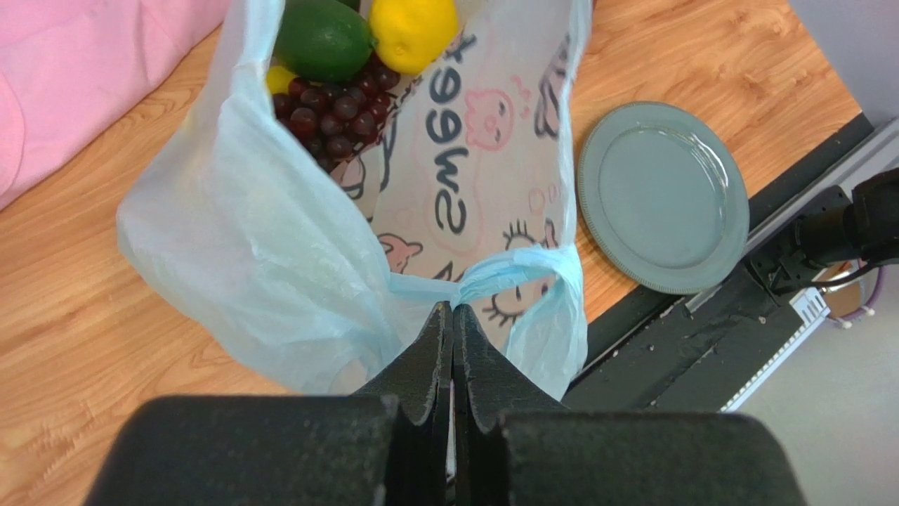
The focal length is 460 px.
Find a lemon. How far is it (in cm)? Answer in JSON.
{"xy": [414, 31], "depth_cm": 37.8}
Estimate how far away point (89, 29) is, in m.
0.374
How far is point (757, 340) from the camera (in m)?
0.507
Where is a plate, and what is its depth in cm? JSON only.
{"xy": [662, 195], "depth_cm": 51.1}
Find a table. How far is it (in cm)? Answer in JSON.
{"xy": [63, 316], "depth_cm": 34.8}
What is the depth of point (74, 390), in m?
0.340
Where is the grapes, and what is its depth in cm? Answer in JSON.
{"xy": [332, 105], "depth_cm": 38.2}
